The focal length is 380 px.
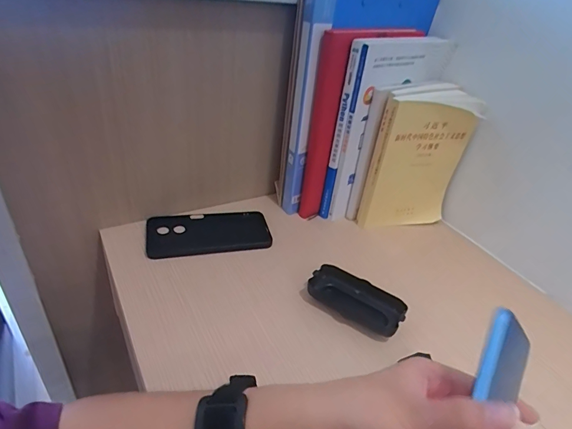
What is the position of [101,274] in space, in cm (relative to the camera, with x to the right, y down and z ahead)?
(-25.7, 8.4, 52.8)

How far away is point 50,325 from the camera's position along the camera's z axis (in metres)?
0.535

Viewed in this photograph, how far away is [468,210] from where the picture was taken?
0.593 m

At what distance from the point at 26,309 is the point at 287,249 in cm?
36.1

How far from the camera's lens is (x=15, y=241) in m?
0.449

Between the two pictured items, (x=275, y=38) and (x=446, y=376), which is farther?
(x=275, y=38)

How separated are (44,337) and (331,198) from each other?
460mm

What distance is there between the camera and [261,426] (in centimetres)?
25.9

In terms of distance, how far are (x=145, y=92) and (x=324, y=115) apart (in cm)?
23.5

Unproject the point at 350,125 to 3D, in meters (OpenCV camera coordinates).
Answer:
(0.087, -0.119, 0.509)

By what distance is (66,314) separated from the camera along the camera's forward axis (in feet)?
1.753

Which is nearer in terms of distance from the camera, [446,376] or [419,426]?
[419,426]

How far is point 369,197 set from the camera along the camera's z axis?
0.558m

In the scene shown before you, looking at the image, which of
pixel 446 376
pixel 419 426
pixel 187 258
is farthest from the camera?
pixel 187 258

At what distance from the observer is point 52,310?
52.4cm

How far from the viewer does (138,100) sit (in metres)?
0.482

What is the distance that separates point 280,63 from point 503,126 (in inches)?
13.17

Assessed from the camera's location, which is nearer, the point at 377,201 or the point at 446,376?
the point at 446,376

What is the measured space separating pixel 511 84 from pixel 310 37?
0.301 m

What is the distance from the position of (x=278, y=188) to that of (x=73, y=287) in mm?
323

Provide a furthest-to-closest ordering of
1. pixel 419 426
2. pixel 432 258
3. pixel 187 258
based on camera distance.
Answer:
pixel 432 258
pixel 187 258
pixel 419 426

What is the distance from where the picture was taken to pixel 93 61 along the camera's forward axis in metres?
0.395

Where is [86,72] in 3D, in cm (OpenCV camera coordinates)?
(-21.6, -15.4, 41.0)
